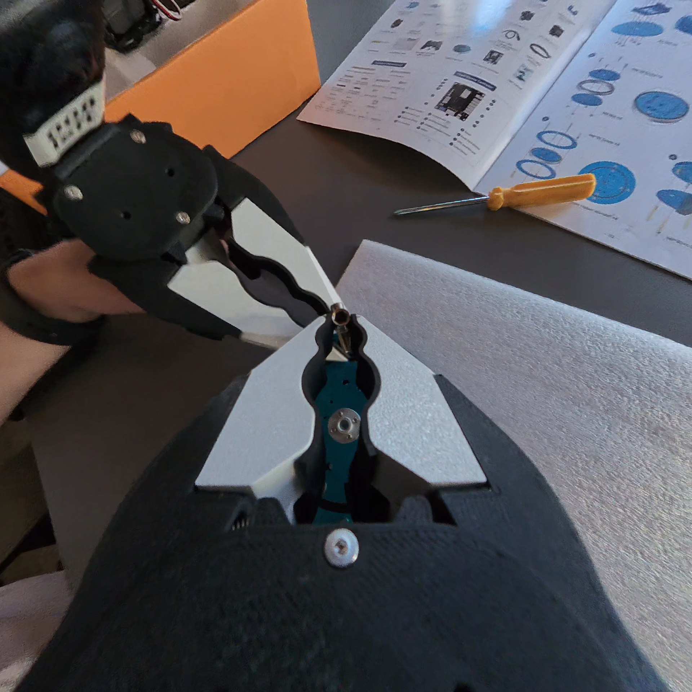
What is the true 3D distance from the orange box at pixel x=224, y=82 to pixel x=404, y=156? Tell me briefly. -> 17 cm or so.
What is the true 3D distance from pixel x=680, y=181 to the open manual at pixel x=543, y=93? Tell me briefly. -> 13 cm or so.
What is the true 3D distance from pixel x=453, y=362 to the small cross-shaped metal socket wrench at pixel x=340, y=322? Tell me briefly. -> 10 cm or so.
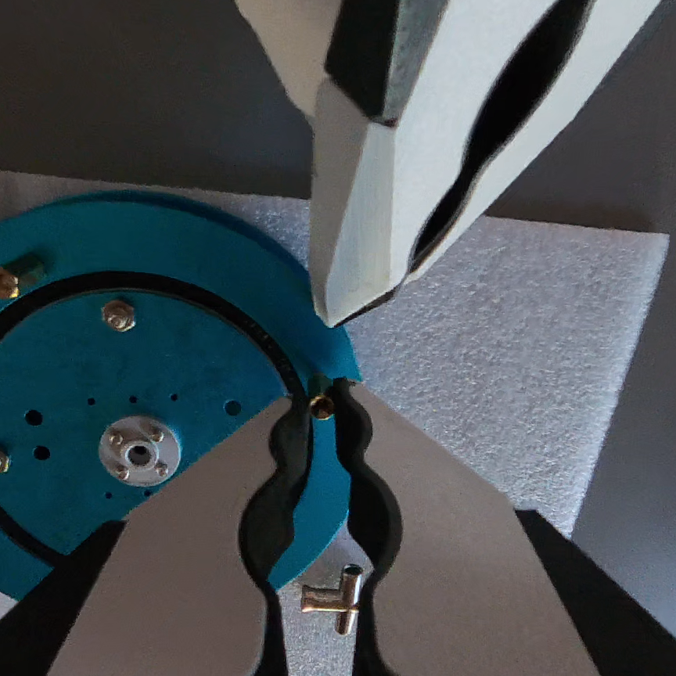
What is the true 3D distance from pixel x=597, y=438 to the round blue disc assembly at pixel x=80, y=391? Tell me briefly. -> 16 cm or so.
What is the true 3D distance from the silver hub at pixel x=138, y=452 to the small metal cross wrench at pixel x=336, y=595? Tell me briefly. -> 9 cm or so.
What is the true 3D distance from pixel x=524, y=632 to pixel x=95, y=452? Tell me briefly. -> 12 cm or so.
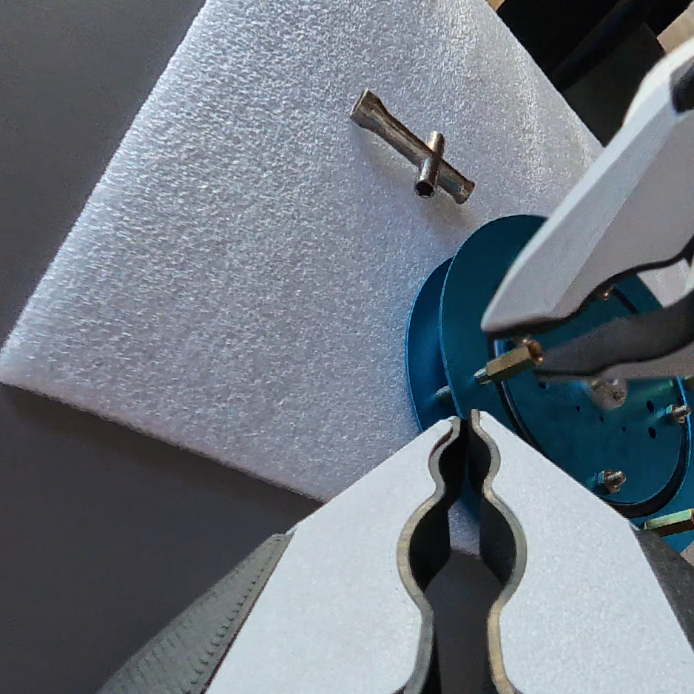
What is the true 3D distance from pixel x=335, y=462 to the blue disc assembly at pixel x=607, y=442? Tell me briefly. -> 8 cm or so.
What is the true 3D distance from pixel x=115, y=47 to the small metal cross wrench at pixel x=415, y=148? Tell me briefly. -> 8 cm or so.
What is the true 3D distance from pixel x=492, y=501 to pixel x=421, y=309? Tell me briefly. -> 9 cm or so.
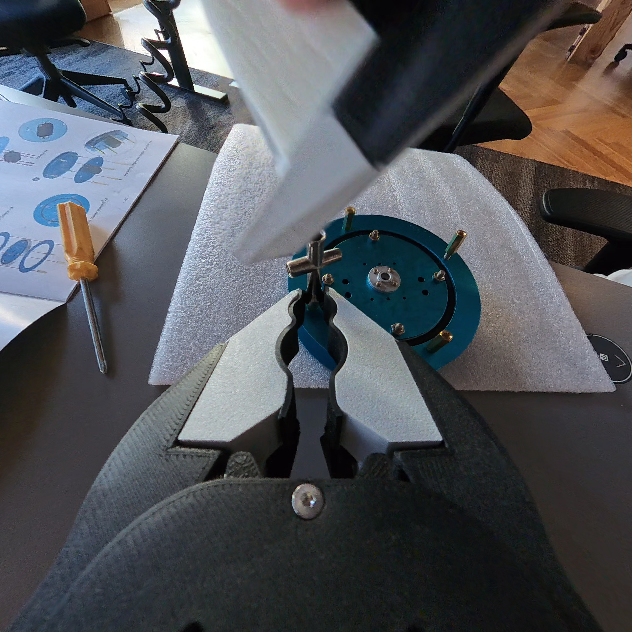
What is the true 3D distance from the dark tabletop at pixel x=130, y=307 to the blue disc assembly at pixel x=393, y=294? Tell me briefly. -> 18 cm or so.
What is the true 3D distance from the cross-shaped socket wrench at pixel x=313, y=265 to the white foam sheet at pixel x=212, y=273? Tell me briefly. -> 11 cm or so.
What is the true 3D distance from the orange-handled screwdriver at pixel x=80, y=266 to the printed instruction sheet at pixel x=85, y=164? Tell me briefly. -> 14 cm or so.
